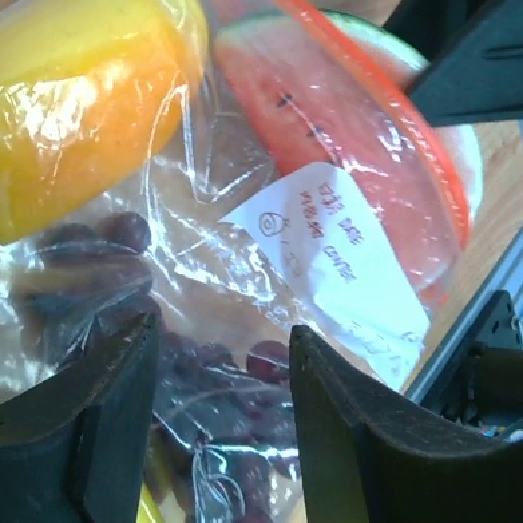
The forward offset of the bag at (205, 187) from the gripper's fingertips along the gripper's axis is 6.8cm.
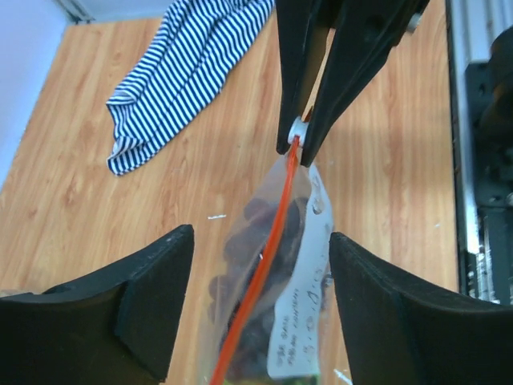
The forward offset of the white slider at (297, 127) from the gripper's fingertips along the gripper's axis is 5.1cm.
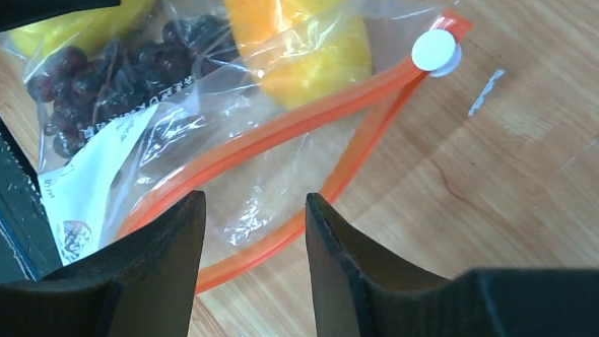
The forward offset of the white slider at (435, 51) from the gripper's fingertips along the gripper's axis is 4.2cm.
